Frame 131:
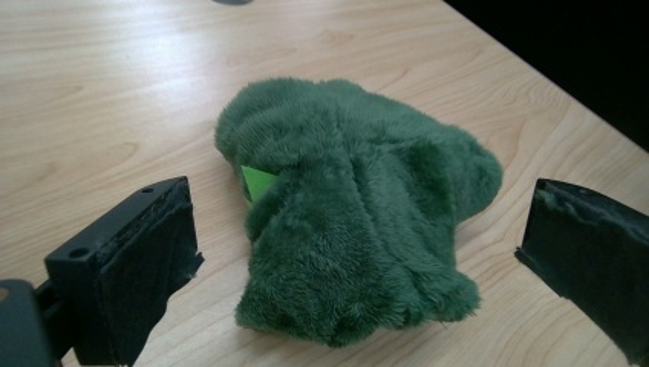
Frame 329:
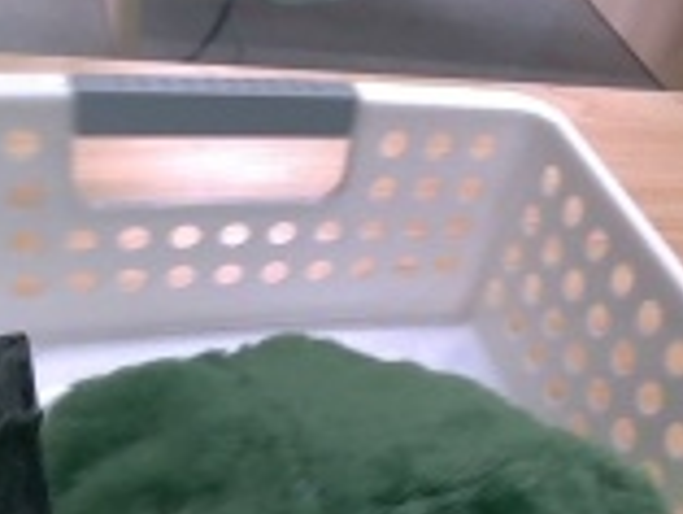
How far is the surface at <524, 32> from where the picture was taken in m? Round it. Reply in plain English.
Looking through the camera, the surface at <524, 32> is about 2.17 meters away.
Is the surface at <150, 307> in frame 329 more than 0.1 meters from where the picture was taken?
Yes.
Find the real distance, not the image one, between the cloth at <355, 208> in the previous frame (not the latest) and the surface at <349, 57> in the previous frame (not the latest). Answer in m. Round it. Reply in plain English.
The distance of the cloth at <355, 208> in the previous frame (not the latest) from the surface at <349, 57> in the previous frame (not the latest) is about 0.21 meters.
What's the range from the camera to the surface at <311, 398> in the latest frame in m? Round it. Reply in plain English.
In camera coordinates, the surface at <311, 398> in the latest frame has a depth of 0.21 meters.
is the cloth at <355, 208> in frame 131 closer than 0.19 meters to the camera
Yes.
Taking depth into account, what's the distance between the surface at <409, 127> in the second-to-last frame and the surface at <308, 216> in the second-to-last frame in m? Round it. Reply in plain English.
As the crow flies, the surface at <409, 127> in the second-to-last frame to the surface at <308, 216> in the second-to-last frame is 0.07 meters.
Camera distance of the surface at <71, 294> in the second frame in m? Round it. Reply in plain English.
The distance between the camera and the surface at <71, 294> in the second frame comes out to 0.28 meters.
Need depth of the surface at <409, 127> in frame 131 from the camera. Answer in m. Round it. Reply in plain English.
The camera is separated from the surface at <409, 127> in frame 131 by 0.17 meters.
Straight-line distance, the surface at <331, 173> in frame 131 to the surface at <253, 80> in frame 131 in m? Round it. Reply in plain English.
The estimated distance from the surface at <253, 80> in frame 131 to the surface at <331, 173> in frame 131 is 0.15 meters.
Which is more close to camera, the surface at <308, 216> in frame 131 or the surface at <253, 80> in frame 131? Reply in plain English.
Of the surface at <308, 216> in frame 131 and the surface at <253, 80> in frame 131, the camera is closer to the surface at <308, 216> in frame 131.
